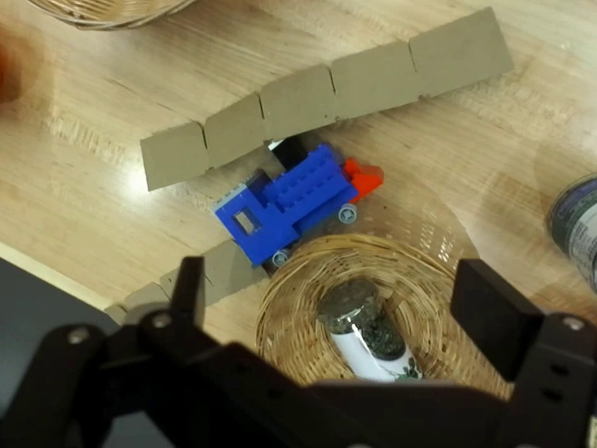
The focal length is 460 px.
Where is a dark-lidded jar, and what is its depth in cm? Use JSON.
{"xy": [370, 344], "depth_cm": 32.4}
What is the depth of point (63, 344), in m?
0.101
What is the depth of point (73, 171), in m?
0.398
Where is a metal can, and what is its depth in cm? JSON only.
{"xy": [594, 221], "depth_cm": 26.1}
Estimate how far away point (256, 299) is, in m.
0.402
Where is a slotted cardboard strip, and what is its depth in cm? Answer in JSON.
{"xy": [461, 55], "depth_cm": 27.9}
